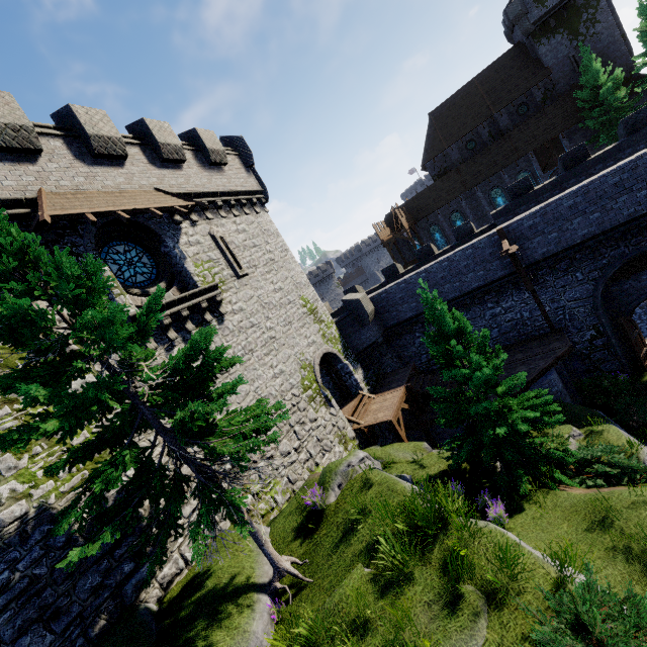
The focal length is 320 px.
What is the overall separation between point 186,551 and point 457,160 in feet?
155

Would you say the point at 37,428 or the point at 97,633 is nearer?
the point at 37,428

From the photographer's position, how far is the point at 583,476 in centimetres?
1055

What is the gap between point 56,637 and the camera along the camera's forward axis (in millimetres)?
6562

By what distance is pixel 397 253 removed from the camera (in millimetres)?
46188

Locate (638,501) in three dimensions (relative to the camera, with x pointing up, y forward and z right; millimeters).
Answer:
(-4460, 8086, 7871)

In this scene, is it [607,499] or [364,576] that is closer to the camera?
[364,576]

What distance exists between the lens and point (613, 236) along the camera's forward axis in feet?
54.2

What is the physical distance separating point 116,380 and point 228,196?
1353cm

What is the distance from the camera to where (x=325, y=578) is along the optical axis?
7418mm

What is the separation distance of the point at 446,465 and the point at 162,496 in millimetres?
11046

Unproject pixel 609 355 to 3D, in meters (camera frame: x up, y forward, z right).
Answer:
(-1.84, 18.70, 16.51)

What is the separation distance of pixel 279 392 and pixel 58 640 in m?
9.57

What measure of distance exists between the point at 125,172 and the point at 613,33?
47616 mm

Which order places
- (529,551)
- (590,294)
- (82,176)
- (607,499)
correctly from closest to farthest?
1. (529,551)
2. (607,499)
3. (82,176)
4. (590,294)

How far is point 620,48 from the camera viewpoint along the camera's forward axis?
32531mm

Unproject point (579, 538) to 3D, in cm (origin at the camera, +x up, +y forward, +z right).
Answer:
(-533, 802, 636)

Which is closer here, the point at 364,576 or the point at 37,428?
the point at 37,428

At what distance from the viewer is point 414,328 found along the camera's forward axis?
23.0m

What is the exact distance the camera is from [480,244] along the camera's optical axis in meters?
18.9

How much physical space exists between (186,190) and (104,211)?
506 cm

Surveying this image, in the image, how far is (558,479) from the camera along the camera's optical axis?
33.1ft

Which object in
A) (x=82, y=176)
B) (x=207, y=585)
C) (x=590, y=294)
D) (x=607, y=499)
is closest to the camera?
(x=207, y=585)
